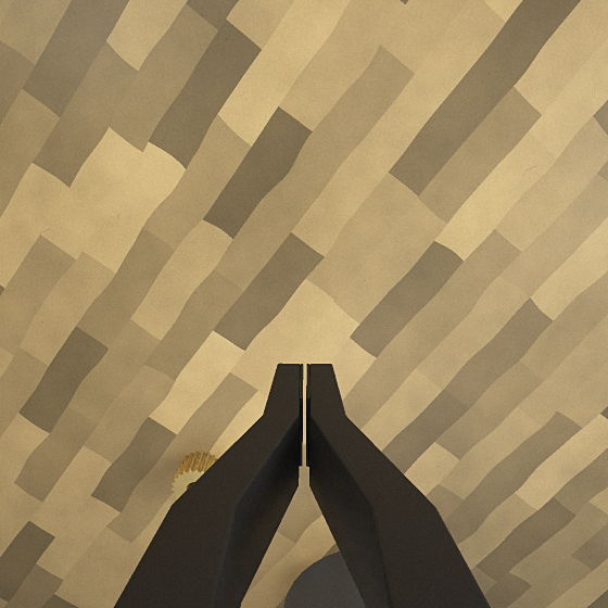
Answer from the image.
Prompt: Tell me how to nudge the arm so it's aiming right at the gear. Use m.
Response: Left: 0.057 metres, then down: 0.083 metres.

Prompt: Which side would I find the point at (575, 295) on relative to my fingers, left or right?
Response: Right.

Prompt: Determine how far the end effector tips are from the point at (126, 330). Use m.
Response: ~0.126 metres.

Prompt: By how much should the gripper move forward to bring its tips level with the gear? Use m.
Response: ~0.070 metres.

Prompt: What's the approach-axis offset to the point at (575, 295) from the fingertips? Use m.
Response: ~0.088 metres.

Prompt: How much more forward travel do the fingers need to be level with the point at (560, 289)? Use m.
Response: ~0.089 metres.

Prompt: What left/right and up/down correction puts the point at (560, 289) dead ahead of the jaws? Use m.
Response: Right: 0.122 metres, then up: 0.008 metres.

